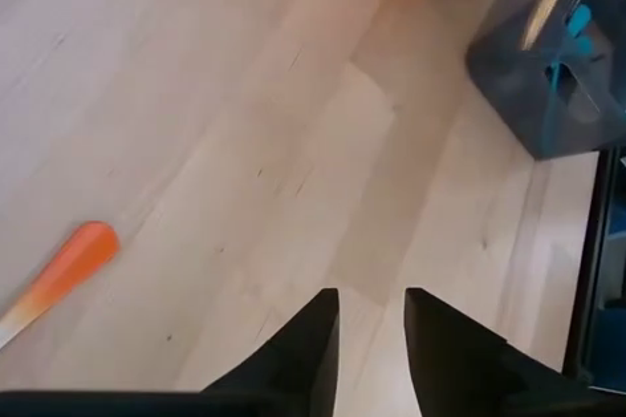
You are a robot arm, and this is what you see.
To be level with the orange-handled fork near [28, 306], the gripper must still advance 1.9 inches.
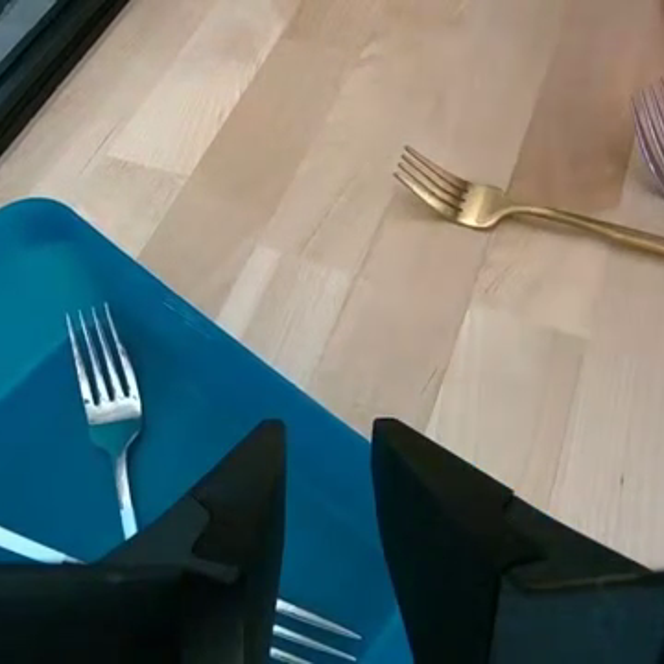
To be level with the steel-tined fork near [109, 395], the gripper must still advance 4.5 inches.
